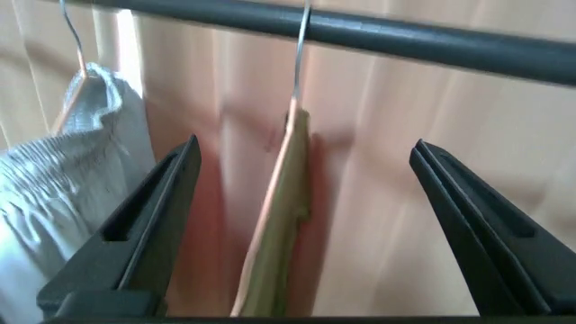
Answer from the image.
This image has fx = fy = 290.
In this picture, how far from the camera is the point at 139,155? (in mm) Leave out the unit. Answer: 350
Give the depth of the point at 67,238 relative to the camera. (in mm) Leave out the unit. Answer: 239
What's the camera depth reading for the point at 59,231? (in mm) Leave out the unit. Answer: 235
